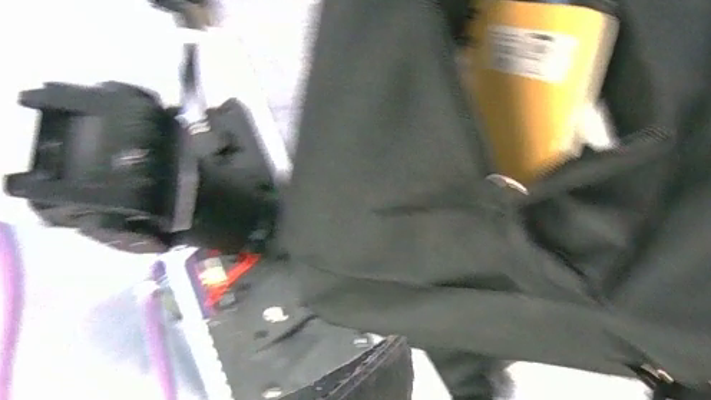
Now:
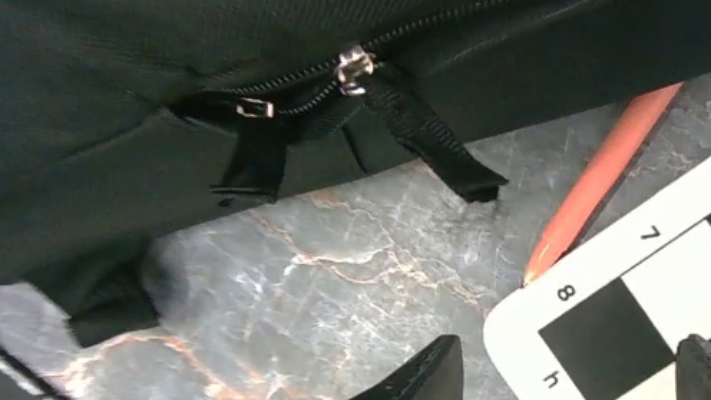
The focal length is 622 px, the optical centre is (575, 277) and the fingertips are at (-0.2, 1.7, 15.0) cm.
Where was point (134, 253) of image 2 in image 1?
[492, 364]
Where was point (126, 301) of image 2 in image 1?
[484, 398]
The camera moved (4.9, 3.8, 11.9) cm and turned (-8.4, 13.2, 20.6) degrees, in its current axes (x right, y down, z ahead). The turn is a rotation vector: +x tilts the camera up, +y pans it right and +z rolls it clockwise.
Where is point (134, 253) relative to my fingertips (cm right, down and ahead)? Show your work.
In image 1: (492, 364)
Lens distortion: small
With the camera's turn undone = (492, 364) rotated by (8.4, -13.2, -20.6) degrees = (366, 327)
Shift in x = 366 - 134 = 232 px
Pixels from centre = 366 - 575 = -209 px
Depth = (focal length * move right - pixels from centre * move ahead) / shift = (622 * 4.9 - (-209) * 11.9) / 232 = (3047.8 - (-2487.1)) / 232 = 5534.9 / 232 = 23.9 cm
Right of the camera: about -17.2 cm
Down from the camera: about -1.0 cm
Offset = (right, down, depth) - fingertips = (-17.2, -1.0, 23.9) - (-0.2, 1.7, 15.0) = (-17.0, -2.7, 8.9) cm
Is that point where the fingertips would close? no
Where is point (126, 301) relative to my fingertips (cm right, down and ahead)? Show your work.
In image 1: (484, 398)
Lens distortion: small
With the camera's turn undone = (484, 398) rotated by (8.4, -13.2, -20.6) degrees = (371, 362)
Shift in x = 371 - 126 = 245 px
Pixels from centre = 371 - 575 = -204 px
Depth = (focal length * move right - pixels from centre * move ahead) / shift = (622 * 4.9 - (-204) * 11.9) / 245 = (3047.8 - (-2427.6)) / 245 = 5475.4 / 245 = 22.3 cm
Right of the camera: about -16.3 cm
Down from the camera: about 0.9 cm
Offset = (right, down, depth) - fingertips = (-16.3, 0.9, 22.3) - (-0.2, 1.7, 15.0) = (-16.1, -0.8, 7.3) cm
Is that point where the fingertips would close? no
